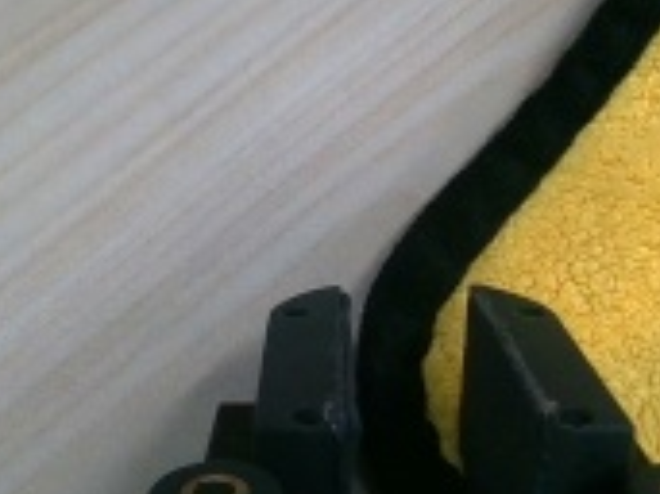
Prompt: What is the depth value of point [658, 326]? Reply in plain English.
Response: That's 100 millimeters.

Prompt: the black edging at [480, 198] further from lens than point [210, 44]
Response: no

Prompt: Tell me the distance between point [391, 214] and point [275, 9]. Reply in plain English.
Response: It's about 44 millimeters.

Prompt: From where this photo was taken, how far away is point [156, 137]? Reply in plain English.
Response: Depth: 132 millimeters.

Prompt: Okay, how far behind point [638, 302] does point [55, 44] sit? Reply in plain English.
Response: Depth difference is 38 millimeters.

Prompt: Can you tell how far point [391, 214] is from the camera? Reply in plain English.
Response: 127 millimeters.

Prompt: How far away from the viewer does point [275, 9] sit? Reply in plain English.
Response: I'd say 145 millimeters.

